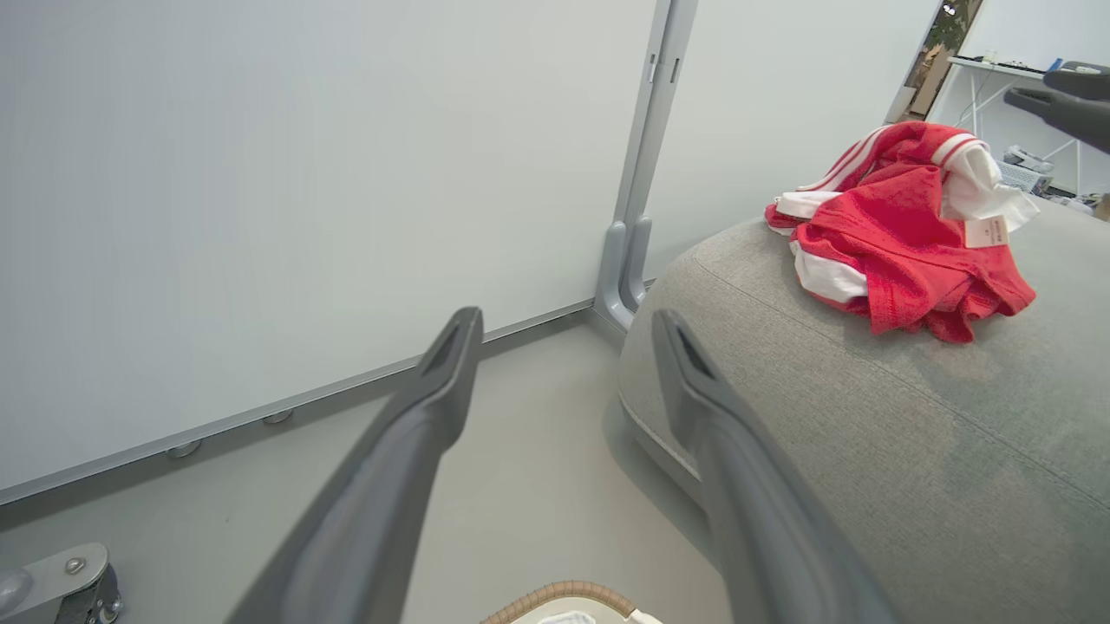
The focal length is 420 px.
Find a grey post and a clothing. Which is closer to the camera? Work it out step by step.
Grey post: pixel (636, 225), depth ≈ 78.9 cm
Clothing: pixel (902, 241), depth ≈ 36.6 cm
Comparison: 36.6 < 78.9
Closer: clothing
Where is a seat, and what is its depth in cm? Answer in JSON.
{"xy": [866, 433], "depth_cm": 33.6}
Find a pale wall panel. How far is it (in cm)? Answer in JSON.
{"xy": [305, 174], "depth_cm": 42.8}
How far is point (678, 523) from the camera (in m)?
0.550
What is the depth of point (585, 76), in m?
0.569
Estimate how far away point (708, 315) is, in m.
0.437
